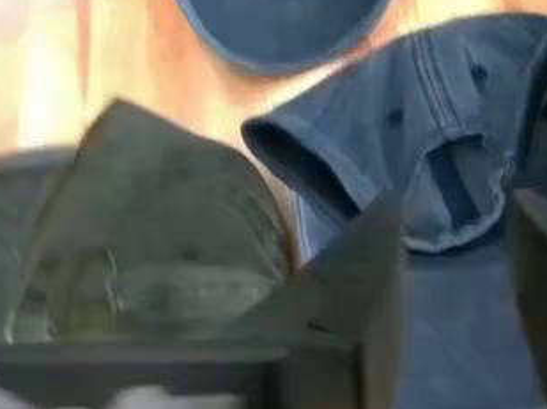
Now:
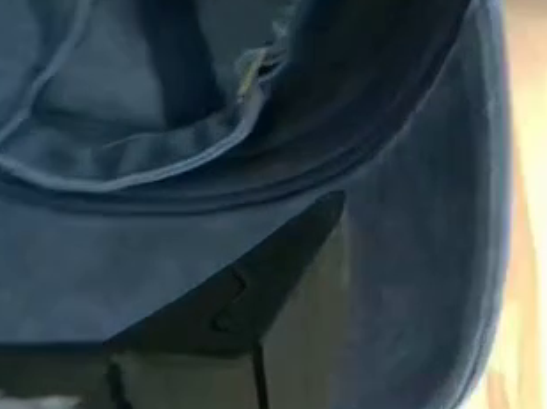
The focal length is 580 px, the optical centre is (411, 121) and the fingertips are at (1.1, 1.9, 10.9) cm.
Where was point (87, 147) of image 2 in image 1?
[420, 234]
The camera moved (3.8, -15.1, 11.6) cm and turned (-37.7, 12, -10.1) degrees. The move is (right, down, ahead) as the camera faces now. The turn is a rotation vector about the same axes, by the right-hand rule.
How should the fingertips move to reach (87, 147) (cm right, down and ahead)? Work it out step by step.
Match in image 1: (420, 234)
Lens distortion: small
Without the rotation = (420, 234) rotated by (37.7, -12, 10.1) degrees = (303, -184)
Shift in y = -184 - 147 = -331 px
Pixels from centre = -184 - 121 = -305 px
Depth = (focal length * move down - pixels from centre * move ahead) / shift = (580 * (-15.1) - (-305) * 11.6) / (-331) = (-8758 - (-3538)) / (-331) = -5220 / (-331) = 15.8 cm
Right of the camera = (x - centre x) * depth / focal length = (87 - 411) * 15.8 / 580 = -8.8 cm
Down from the camera = (y - centre y) * depth / focal length = (147 - 121) * 15.8 / 580 = 0.7 cm
From the fingertips = (right, down, depth) - fingertips = (-8.8, 0.7, 15.8) - (1.1, 1.9, 10.9) = (-9.9, -1.2, 4.9) cm
Between the fingers? no
